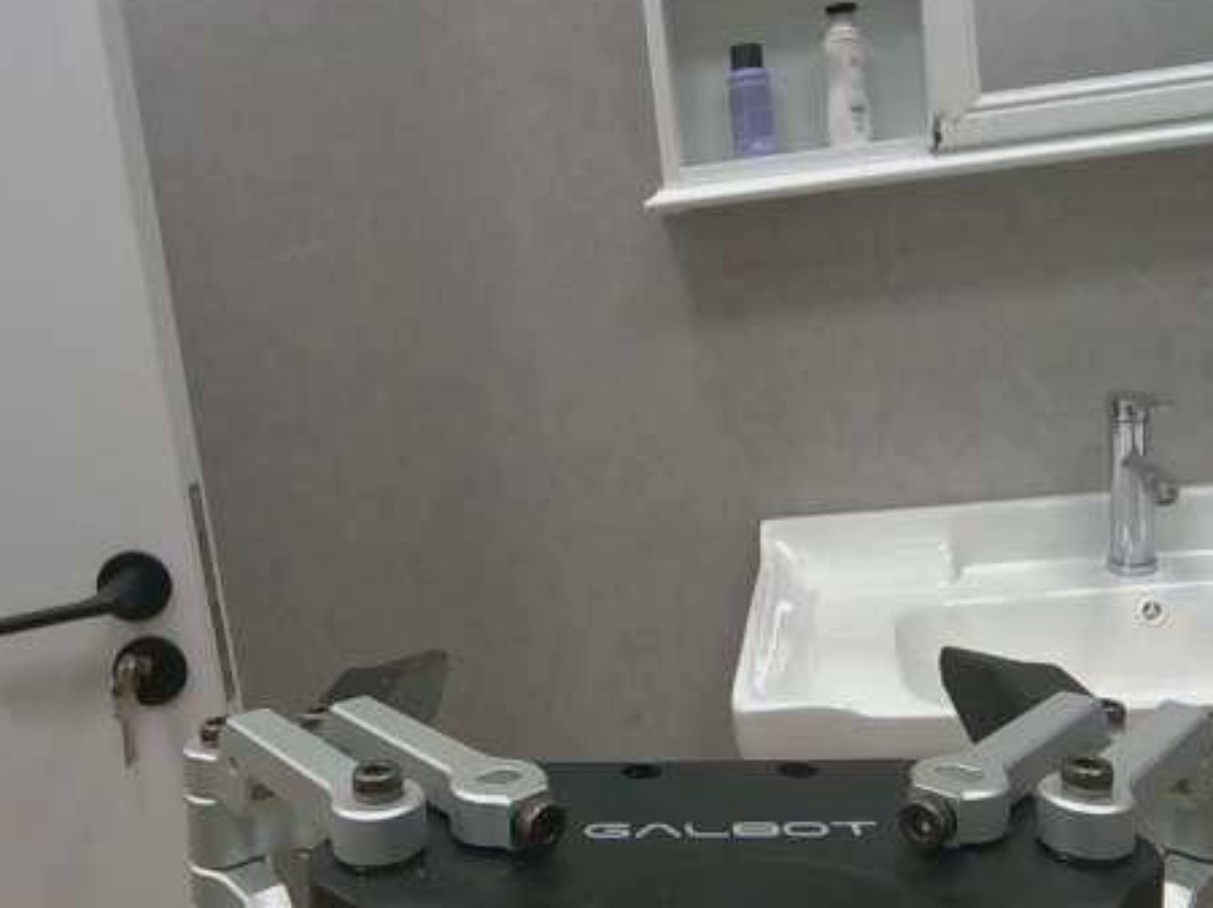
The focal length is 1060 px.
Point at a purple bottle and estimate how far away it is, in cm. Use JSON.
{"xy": [748, 87], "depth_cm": 79.2}
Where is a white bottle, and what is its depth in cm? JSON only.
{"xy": [842, 47], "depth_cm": 77.8}
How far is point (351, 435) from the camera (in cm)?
95.8
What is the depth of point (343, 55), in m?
0.90
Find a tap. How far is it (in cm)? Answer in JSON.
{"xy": [1130, 548], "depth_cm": 78.9}
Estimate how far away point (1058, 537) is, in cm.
84.6
